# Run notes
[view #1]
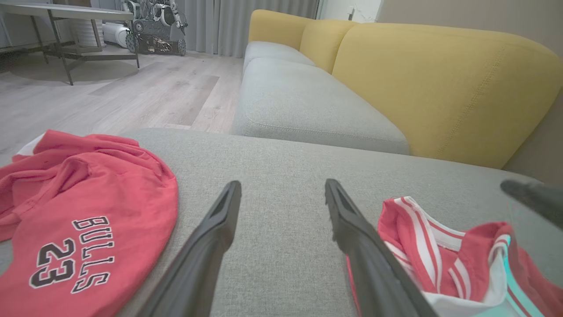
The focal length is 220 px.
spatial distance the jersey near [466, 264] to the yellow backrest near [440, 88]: 66.3 centimetres
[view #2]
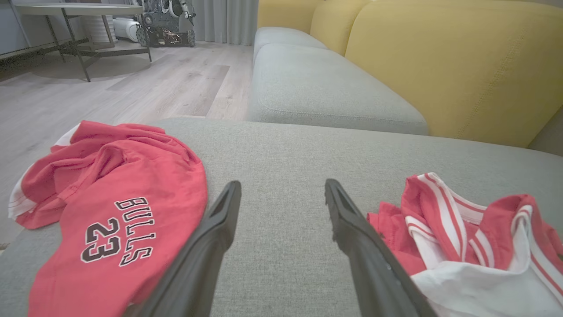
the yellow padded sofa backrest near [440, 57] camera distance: 69.4 centimetres
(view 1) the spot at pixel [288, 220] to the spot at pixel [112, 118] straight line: 134.6 centimetres
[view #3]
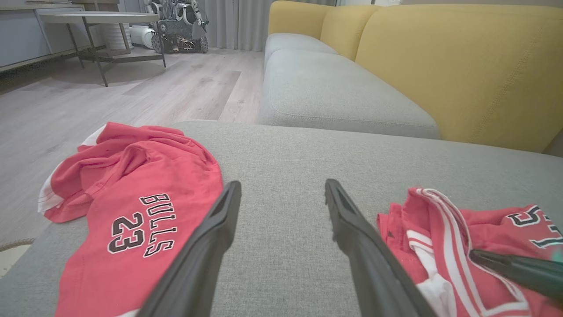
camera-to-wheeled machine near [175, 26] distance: 270.3 centimetres
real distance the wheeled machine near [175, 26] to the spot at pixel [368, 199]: 340.4 centimetres
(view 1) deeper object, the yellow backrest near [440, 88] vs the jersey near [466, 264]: the yellow backrest
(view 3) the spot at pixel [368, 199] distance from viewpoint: 27.8 centimetres
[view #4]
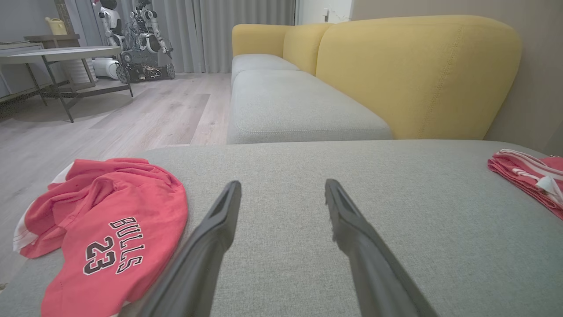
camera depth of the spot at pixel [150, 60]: 280.3 centimetres
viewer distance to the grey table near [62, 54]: 139.7 centimetres
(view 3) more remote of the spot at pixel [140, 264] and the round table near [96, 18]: the round table near [96, 18]
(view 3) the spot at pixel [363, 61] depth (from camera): 136.6 centimetres
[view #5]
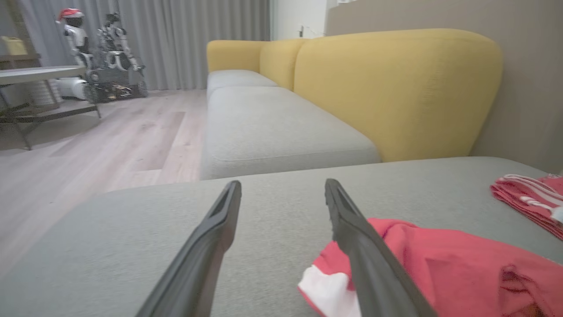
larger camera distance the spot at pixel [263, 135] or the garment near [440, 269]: the spot at pixel [263, 135]
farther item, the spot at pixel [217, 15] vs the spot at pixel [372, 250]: the spot at pixel [217, 15]
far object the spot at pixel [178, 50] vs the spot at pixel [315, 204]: the spot at pixel [178, 50]
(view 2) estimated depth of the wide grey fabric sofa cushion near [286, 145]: 36.6 centimetres
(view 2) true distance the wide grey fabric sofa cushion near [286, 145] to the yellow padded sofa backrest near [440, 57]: 69.6 centimetres
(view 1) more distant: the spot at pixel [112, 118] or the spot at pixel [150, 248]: the spot at pixel [112, 118]
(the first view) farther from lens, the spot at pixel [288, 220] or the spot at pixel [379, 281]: the spot at pixel [288, 220]
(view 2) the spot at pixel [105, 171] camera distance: 23.1 centimetres
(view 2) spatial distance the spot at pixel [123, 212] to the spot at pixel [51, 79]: 210.6 centimetres
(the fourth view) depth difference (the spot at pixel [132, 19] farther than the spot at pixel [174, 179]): 233.3 centimetres
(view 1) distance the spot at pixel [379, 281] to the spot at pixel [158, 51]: 340.8 centimetres
